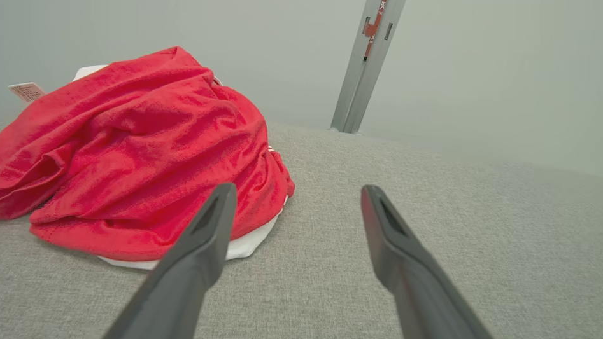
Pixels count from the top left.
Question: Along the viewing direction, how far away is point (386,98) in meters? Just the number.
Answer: 0.767

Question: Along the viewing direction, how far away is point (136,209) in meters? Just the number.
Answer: 0.217

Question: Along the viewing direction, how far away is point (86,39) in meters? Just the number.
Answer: 0.630

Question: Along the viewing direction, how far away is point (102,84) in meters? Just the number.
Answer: 0.264

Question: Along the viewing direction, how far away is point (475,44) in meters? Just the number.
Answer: 0.710

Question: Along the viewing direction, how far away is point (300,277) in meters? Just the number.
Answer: 0.229

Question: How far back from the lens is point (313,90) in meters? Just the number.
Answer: 0.736

